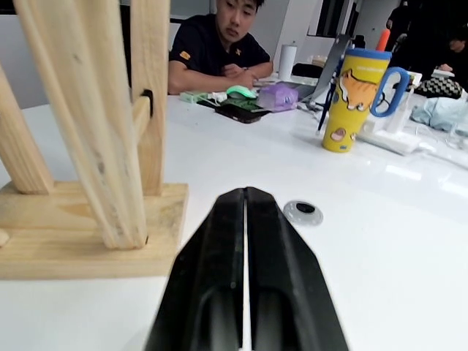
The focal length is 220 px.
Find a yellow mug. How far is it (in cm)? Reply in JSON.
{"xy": [364, 74], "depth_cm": 43.2}
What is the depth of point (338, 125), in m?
0.50
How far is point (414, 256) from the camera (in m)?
0.28
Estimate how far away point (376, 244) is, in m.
0.29
